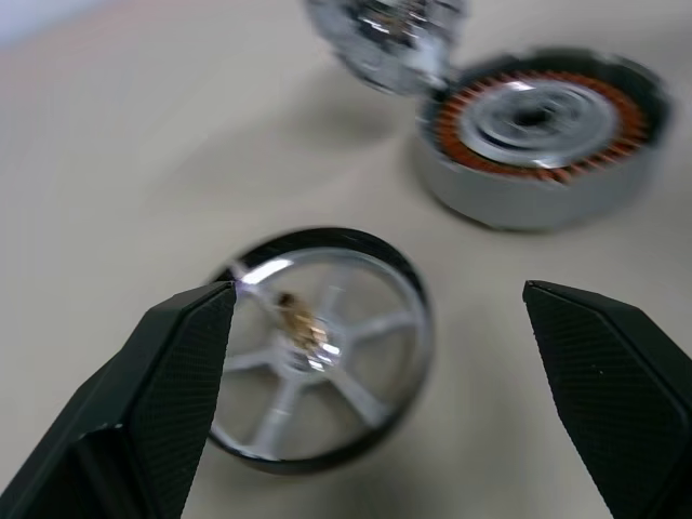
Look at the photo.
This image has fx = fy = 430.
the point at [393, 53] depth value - 7 inches
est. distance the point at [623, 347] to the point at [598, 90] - 6 inches
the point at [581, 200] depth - 6 inches
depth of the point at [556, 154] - 6 inches
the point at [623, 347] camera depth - 3 inches
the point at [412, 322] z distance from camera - 6 inches
